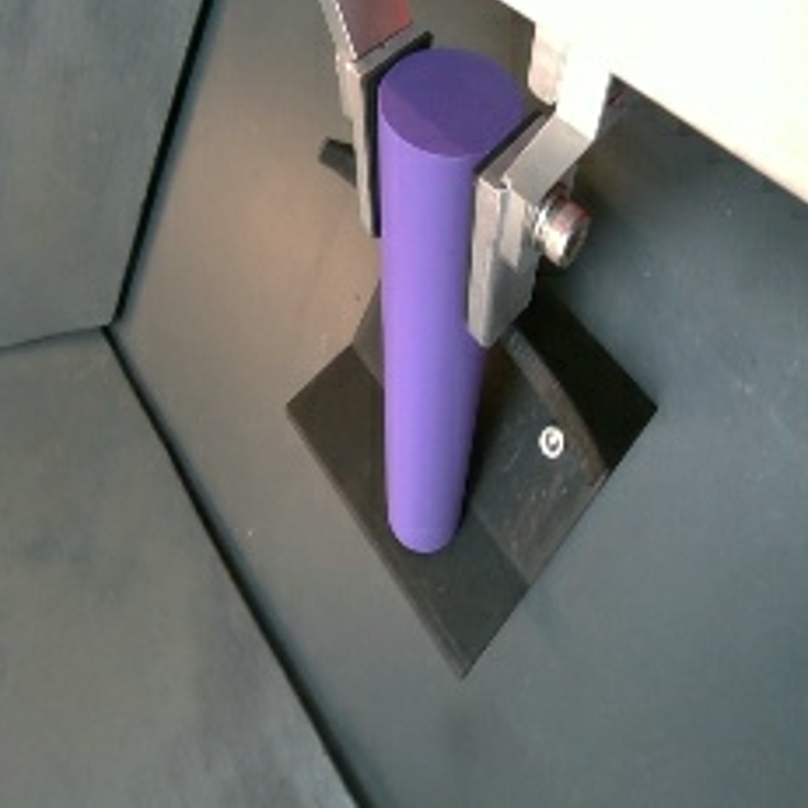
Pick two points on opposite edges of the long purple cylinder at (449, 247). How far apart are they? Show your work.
Actual size ≈ 15.0 cm
Opposite edges: (449, 50), (449, 540)
Size in the image = 540 - 50 = 490 px
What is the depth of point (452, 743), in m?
0.268
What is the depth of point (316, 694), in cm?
31.8
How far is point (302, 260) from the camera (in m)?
0.293
